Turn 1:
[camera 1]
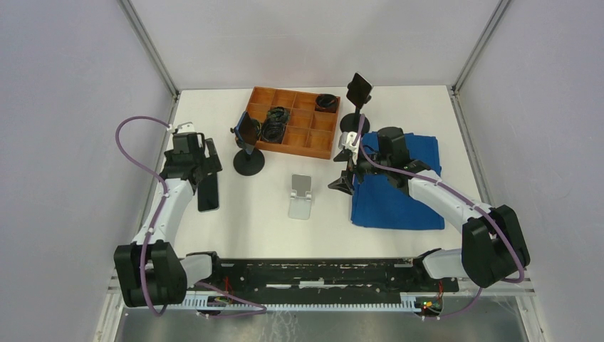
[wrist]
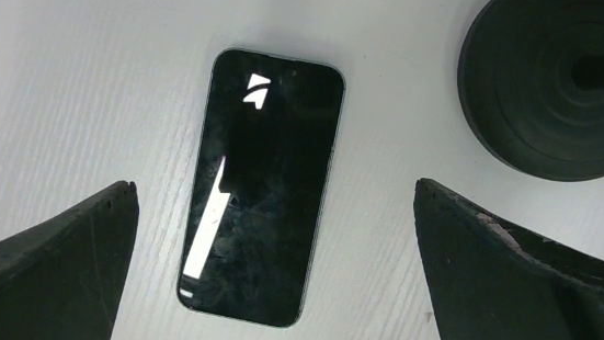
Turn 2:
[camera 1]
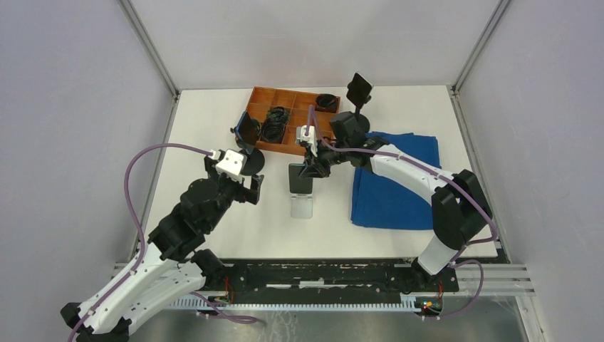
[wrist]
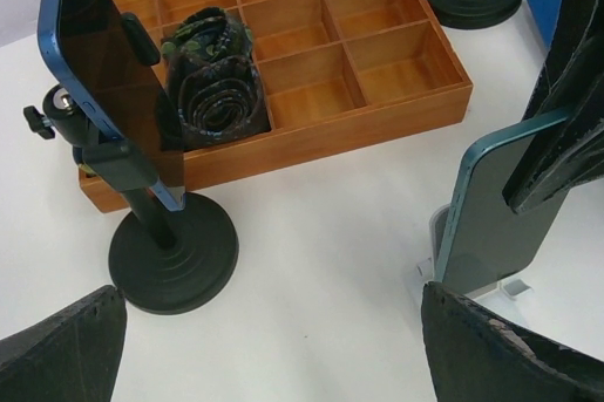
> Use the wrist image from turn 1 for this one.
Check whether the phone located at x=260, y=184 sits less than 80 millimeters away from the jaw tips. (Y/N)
N
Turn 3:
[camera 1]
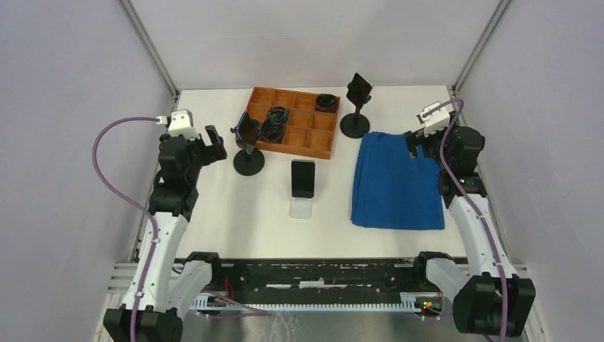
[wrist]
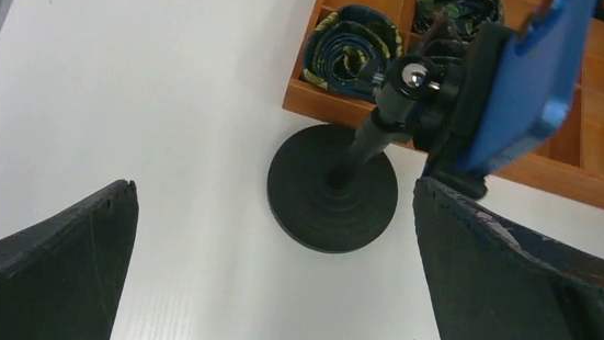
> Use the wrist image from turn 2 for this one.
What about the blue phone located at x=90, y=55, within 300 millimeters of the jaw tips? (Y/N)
Y
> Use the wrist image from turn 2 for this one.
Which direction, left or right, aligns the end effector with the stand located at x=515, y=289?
Measured against the claw, the stand located at x=515, y=289 lies right.
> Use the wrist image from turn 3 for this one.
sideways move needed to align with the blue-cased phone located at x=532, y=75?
With respect to the gripper tips, the lateral displacement of the blue-cased phone located at x=532, y=75 is 93 millimeters right.
